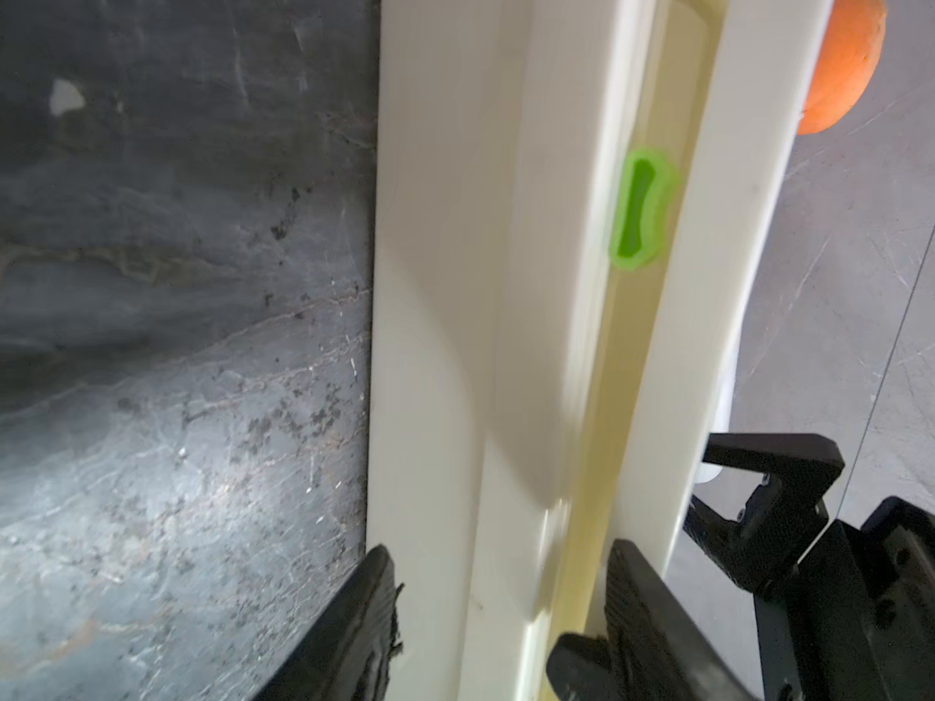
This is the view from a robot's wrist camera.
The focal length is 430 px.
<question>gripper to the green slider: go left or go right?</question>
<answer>right</answer>
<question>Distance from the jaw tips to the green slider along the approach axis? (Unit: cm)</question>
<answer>2.1 centimetres</answer>
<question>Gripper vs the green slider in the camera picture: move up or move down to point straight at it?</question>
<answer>up</answer>
